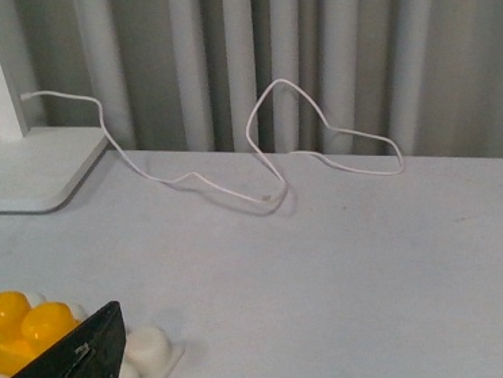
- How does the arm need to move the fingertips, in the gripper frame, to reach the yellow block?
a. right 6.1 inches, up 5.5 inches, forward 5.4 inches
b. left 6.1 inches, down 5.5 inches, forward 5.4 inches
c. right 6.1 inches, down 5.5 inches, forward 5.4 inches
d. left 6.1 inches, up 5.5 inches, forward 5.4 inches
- b. left 6.1 inches, down 5.5 inches, forward 5.4 inches
